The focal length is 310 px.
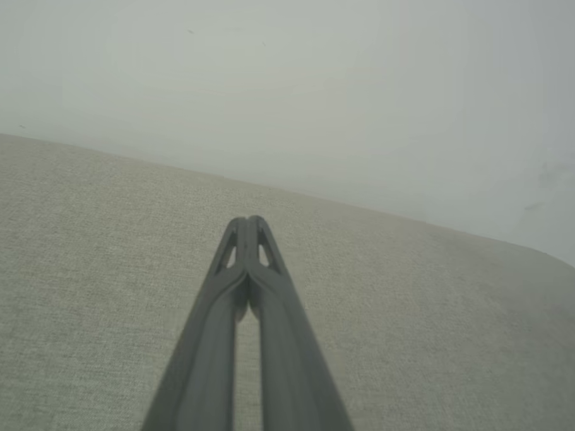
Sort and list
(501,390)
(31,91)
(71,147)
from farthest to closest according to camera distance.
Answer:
(31,91)
(71,147)
(501,390)

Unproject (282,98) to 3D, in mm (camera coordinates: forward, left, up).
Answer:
(549, 8, 211)

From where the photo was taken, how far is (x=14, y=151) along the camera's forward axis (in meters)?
0.34

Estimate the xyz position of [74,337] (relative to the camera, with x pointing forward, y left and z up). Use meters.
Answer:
(0.180, 0.130, -0.075)

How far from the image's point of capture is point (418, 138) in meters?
0.64

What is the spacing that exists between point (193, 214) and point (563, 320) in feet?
1.49

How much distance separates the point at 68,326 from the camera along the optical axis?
18.4 cm

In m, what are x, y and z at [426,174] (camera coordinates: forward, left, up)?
(0.688, -0.301, 0.090)

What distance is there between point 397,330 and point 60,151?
0.43 metres

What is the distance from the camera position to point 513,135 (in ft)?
2.19

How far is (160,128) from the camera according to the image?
54.7cm

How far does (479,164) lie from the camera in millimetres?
694

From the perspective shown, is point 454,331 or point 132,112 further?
point 132,112

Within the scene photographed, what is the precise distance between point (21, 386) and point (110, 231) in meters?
0.14

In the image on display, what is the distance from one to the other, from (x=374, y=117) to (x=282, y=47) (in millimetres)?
218

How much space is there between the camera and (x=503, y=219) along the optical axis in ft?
2.61

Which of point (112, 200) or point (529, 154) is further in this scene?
point (529, 154)

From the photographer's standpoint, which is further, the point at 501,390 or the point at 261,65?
the point at 261,65

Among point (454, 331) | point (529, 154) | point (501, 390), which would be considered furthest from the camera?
point (529, 154)

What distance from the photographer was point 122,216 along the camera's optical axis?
0.938 feet

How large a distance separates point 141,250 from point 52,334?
9.1 centimetres

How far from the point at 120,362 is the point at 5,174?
253mm

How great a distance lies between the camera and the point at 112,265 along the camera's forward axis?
0.23 meters
